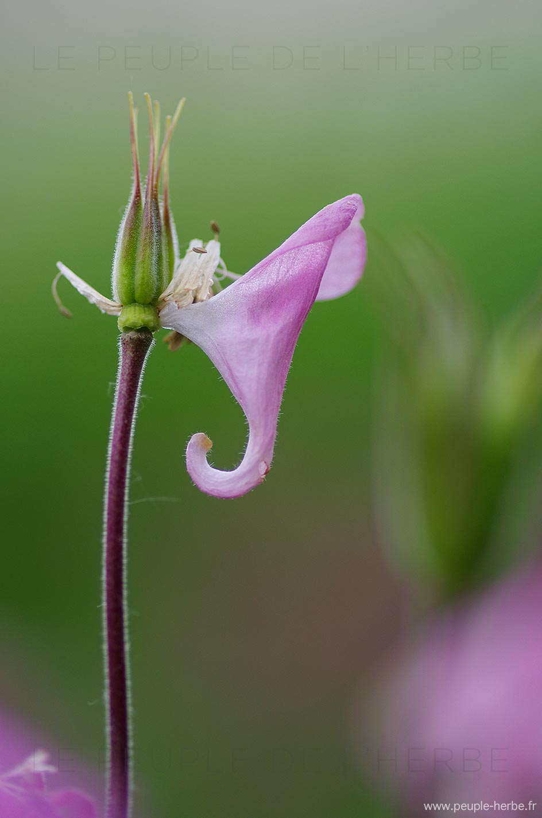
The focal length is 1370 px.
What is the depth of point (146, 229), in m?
0.124
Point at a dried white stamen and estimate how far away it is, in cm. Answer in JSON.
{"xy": [194, 274], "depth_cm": 12.8}
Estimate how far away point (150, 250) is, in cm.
12.4
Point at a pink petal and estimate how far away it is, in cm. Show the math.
Position in the image: (259, 339)
Edges: (205, 491), (347, 196)
Apparent span = sqrt((347 - 205)**2 + (491 - 196)**2) = 327 px
Actual span ~ 2.8 cm
Depth = focal length * actual span / apparent span = 1370 * 2.8 / 327 = 11.7 cm
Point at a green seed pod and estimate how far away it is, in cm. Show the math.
Position in the image: (145, 226)
Edges: (132, 326), (157, 105)
Apparent span = sqrt((157 - 132)**2 + (326 - 105)**2) = 222 px
Actual span ~ 2.0 cm
Depth = focal length * actual span / apparent span = 1370 * 2.0 / 222 = 12.3 cm
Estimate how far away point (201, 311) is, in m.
0.124
